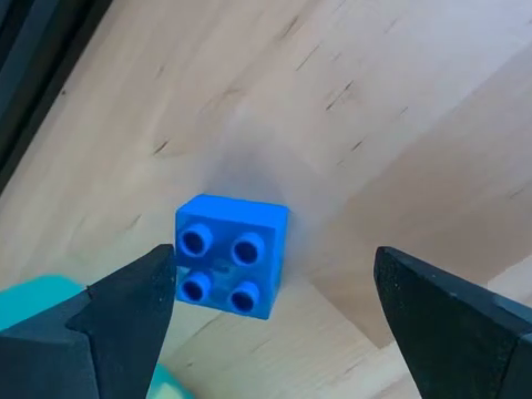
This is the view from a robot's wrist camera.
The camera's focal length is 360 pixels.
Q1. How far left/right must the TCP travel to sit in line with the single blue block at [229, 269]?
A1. Left by 0.014 meters.

